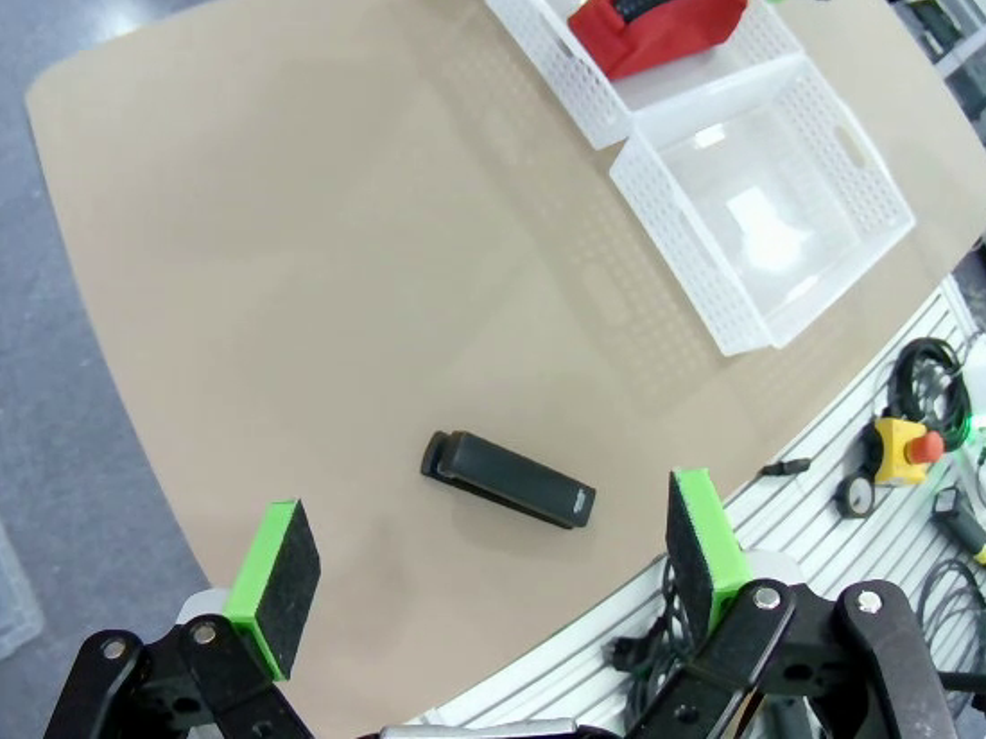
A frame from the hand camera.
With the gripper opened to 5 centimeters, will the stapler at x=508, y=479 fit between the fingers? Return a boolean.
true
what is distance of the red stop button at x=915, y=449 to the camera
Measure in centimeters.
approx. 61.5 centimeters
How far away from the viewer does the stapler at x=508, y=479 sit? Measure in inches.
approx. 16.2 inches
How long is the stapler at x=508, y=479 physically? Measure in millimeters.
approx. 122 millimeters
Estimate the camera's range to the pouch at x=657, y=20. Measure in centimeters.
approx. 52.0 centimeters
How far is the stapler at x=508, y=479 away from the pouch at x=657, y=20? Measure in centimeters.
approx. 41.9 centimeters
